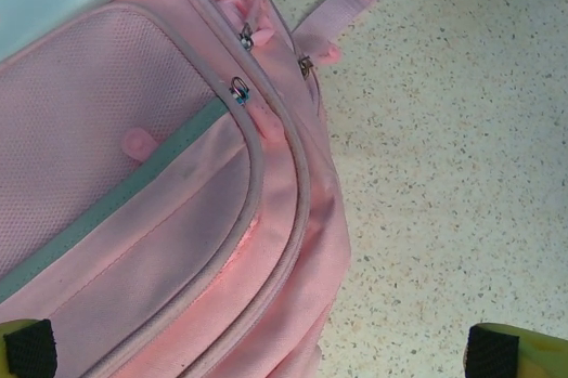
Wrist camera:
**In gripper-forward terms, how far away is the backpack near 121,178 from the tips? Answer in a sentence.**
The backpack lies ahead of the gripper tips, along the gripper axis, by 11.4 cm.

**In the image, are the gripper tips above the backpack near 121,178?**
No.

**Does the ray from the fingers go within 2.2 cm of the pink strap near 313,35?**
no

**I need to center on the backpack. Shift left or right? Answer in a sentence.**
Compared with the jaws, the backpack is off to the left.

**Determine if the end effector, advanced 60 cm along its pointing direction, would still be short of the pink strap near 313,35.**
no

